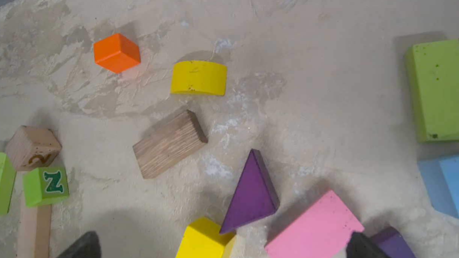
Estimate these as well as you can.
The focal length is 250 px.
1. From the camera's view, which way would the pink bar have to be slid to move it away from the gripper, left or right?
right
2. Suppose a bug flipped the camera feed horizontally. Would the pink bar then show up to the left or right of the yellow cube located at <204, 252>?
left
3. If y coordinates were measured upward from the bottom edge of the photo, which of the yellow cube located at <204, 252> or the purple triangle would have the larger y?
the purple triangle
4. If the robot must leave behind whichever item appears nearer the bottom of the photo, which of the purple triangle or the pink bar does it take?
the purple triangle
